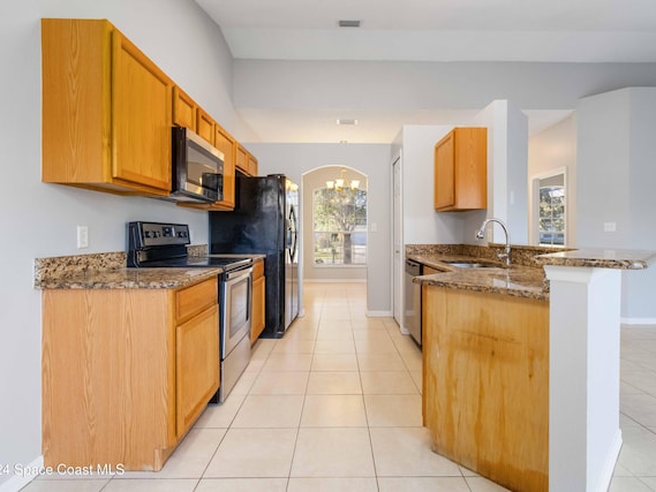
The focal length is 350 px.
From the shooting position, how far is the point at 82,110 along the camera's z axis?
161 cm

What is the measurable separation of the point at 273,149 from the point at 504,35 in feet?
10.6

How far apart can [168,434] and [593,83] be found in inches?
233

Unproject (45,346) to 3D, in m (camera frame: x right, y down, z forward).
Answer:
(-1.27, 0.45, 1.61)

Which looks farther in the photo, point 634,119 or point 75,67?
point 634,119

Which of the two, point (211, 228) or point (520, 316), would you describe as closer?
point (520, 316)

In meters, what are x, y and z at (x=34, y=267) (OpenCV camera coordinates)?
(-1.30, 0.10, 1.59)

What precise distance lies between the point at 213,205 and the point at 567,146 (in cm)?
469

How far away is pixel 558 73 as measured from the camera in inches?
179

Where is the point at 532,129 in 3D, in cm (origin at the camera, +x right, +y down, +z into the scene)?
(316, -180, 537)

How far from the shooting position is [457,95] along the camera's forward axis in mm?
4604

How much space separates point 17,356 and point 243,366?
1.52 meters

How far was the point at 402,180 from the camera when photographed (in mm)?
3955

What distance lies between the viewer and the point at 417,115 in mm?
4896

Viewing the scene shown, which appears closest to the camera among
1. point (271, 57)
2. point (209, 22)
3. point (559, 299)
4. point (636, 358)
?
point (559, 299)

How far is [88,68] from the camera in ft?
5.24

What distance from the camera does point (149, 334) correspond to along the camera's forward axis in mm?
1620

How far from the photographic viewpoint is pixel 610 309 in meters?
1.49

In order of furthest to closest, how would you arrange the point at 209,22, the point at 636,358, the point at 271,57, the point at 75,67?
the point at 271,57 > the point at 209,22 > the point at 636,358 > the point at 75,67

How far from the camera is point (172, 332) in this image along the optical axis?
5.39 ft

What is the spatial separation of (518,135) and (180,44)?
10.4ft

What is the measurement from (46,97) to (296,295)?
10.9 feet
